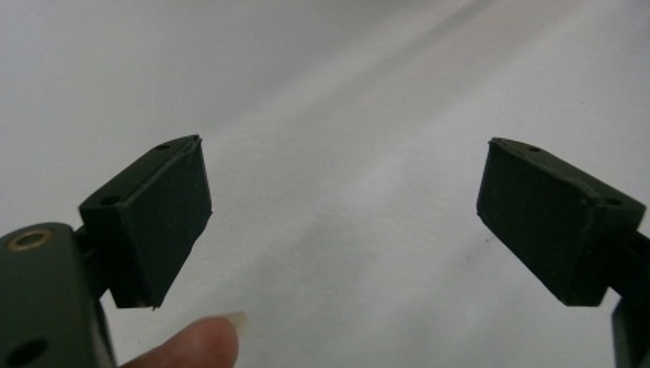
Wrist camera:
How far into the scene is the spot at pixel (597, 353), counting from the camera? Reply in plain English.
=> By my estimate, the spot at pixel (597, 353) is 0.115 m from the camera.
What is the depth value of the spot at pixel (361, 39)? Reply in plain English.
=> The depth of the spot at pixel (361, 39) is 0.187 m.
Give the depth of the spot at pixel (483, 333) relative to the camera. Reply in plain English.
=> From where the picture was taken, the spot at pixel (483, 333) is about 0.120 m away.
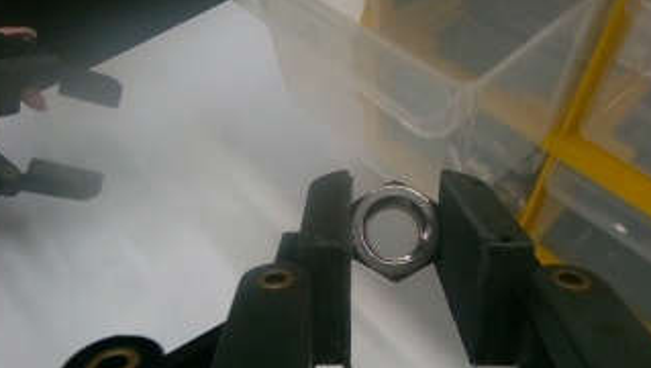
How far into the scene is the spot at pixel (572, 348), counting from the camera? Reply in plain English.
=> By my estimate, the spot at pixel (572, 348) is 0.055 m from the camera.
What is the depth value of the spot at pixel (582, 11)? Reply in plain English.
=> The depth of the spot at pixel (582, 11) is 0.139 m.
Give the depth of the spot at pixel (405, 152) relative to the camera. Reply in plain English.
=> From where the picture was taken, the spot at pixel (405, 152) is about 0.186 m away.
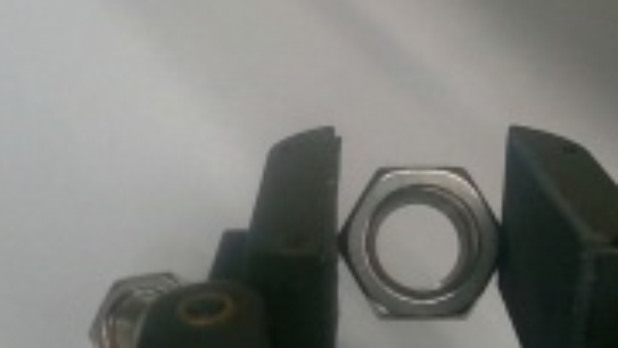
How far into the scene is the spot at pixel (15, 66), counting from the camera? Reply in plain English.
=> By my estimate, the spot at pixel (15, 66) is 0.184 m from the camera.
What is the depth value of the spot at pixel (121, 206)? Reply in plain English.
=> The depth of the spot at pixel (121, 206) is 0.169 m.
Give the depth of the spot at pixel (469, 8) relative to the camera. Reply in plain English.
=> From where the picture was taken, the spot at pixel (469, 8) is about 0.172 m away.
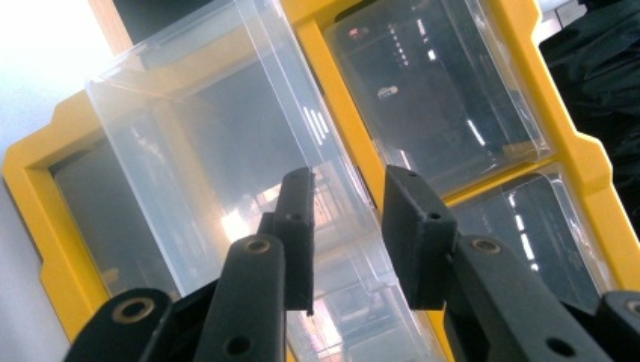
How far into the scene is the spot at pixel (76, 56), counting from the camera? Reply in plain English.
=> By my estimate, the spot at pixel (76, 56) is 0.314 m from the camera.
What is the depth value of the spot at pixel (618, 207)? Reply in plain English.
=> The depth of the spot at pixel (618, 207) is 0.165 m.
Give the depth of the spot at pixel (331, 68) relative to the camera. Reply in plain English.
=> From where the picture was taken, the spot at pixel (331, 68) is about 0.177 m away.
